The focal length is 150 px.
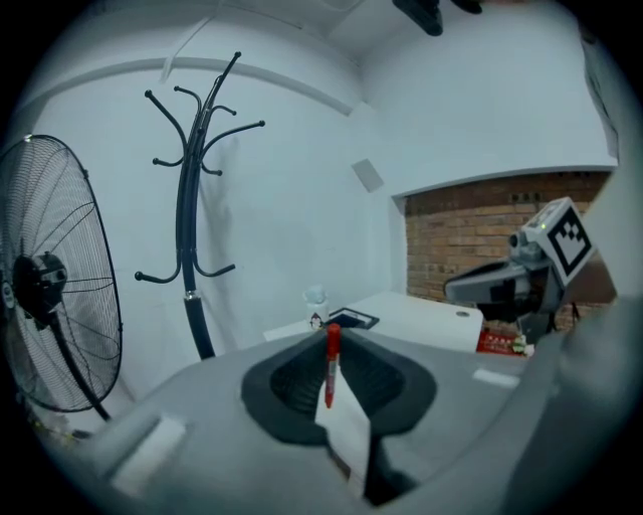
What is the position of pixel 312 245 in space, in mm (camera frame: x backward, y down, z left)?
(-765, -45, 66)

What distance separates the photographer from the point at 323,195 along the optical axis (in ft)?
2.617

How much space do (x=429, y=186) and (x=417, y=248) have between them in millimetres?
417

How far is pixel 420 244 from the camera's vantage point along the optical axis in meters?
0.927

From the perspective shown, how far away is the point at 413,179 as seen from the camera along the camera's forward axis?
76.8cm

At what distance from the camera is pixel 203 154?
0.312 metres

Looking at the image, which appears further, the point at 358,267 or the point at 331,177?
the point at 358,267

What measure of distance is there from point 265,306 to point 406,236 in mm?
990

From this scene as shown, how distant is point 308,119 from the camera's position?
0.730m

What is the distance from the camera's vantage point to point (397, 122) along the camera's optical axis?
770 millimetres

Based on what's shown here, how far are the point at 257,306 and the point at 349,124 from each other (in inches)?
52.05

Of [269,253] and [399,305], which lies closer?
[269,253]

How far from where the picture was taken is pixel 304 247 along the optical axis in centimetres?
74.1

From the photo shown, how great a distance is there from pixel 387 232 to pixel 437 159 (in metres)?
0.527

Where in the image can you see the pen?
[333, 361]

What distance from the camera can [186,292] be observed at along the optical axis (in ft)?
1.021

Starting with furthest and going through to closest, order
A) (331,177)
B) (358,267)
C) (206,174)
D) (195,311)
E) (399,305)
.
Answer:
(358,267) > (331,177) > (399,305) > (206,174) > (195,311)

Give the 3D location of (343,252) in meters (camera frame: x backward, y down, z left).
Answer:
(-0.879, -0.010, -0.100)
